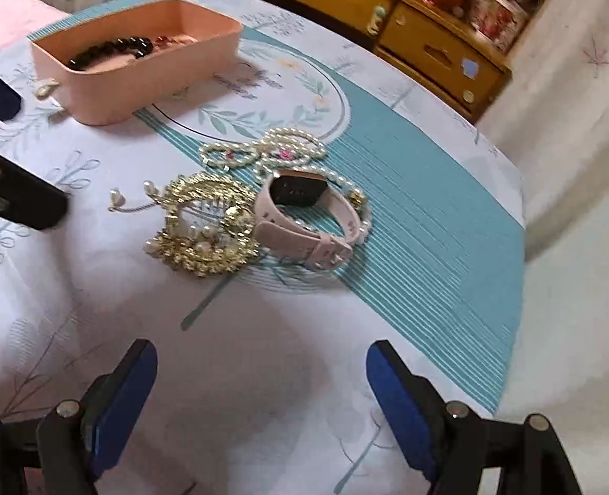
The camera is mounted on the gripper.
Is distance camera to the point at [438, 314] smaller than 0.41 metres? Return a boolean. true
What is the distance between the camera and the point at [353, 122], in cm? 29
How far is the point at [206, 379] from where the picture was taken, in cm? 14
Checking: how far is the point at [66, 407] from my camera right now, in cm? 6
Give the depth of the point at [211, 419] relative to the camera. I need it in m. 0.13
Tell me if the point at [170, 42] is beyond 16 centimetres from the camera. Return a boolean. true
